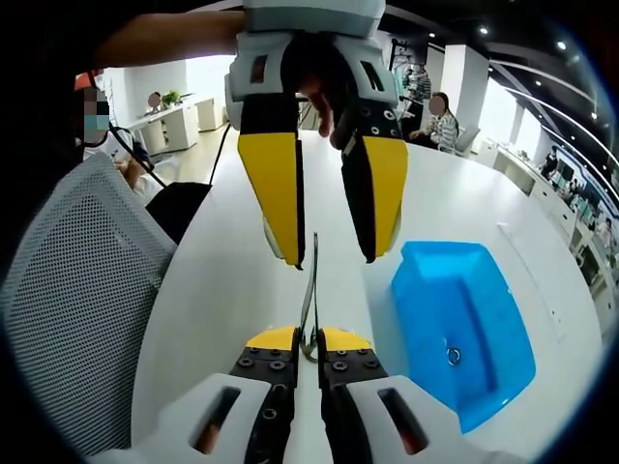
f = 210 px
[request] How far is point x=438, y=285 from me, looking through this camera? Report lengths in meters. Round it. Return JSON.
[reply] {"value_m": 0.19}
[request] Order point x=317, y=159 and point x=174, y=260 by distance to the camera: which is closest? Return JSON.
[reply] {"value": "point x=174, y=260"}
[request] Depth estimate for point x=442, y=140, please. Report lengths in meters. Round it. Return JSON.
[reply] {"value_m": 1.53}
